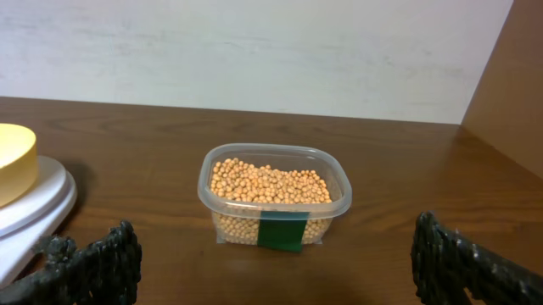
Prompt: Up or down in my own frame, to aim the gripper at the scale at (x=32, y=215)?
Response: down

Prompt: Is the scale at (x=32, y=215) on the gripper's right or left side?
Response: left

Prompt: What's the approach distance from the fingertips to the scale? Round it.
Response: approximately 6 inches

